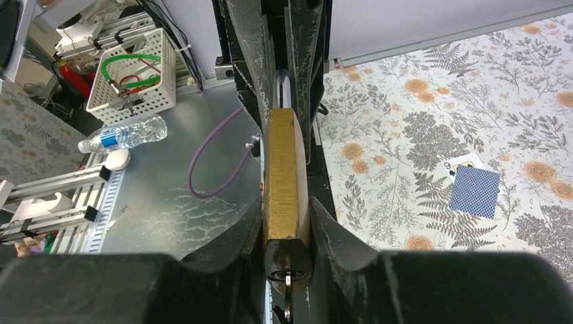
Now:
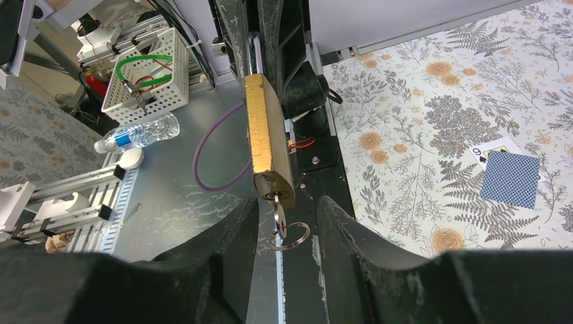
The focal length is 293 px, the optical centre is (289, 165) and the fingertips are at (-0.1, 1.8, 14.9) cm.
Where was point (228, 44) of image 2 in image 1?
[237, 71]
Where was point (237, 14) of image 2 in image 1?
[263, 53]
